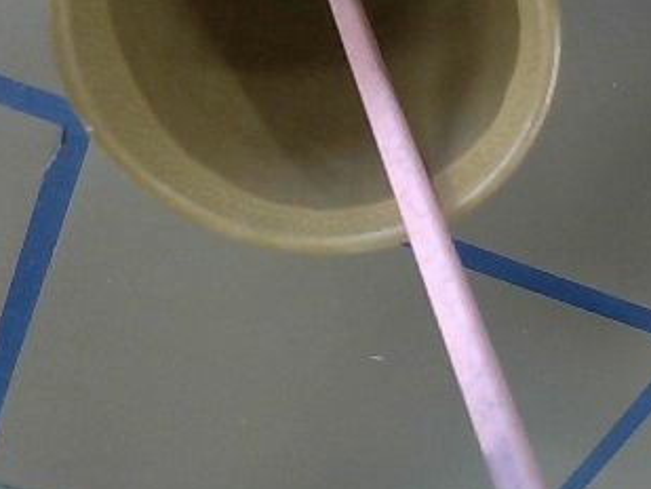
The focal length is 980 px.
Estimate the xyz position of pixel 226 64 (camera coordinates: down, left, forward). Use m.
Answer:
(-0.038, 0.021, 0.214)

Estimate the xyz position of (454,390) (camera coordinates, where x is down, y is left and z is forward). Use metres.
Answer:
(0.058, -0.050, 0.384)

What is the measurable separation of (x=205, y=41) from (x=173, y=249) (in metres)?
0.145

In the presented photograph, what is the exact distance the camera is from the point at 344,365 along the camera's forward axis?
14.87 inches

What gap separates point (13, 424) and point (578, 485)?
232mm

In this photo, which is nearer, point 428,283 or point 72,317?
point 428,283

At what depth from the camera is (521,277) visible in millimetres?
346

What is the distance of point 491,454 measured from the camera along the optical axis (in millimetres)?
153

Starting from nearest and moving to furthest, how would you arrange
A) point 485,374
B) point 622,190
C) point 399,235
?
point 485,374
point 399,235
point 622,190

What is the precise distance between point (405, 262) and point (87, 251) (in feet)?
0.357

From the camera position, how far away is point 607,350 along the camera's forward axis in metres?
0.366

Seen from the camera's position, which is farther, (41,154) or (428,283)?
(41,154)

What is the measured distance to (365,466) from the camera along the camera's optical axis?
413 mm

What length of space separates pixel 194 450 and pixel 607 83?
0.224 meters

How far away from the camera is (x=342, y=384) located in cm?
38.4

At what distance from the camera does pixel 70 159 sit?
12.91 inches

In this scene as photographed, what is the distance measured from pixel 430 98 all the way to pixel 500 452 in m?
0.085

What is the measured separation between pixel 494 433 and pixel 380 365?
225mm

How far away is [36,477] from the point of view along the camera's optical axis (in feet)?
1.395

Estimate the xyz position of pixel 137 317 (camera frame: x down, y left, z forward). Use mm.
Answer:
(26, 67, 368)

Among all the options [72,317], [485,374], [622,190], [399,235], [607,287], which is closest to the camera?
[485,374]

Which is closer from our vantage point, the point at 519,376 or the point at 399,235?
the point at 399,235

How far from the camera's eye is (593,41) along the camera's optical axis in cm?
28.9
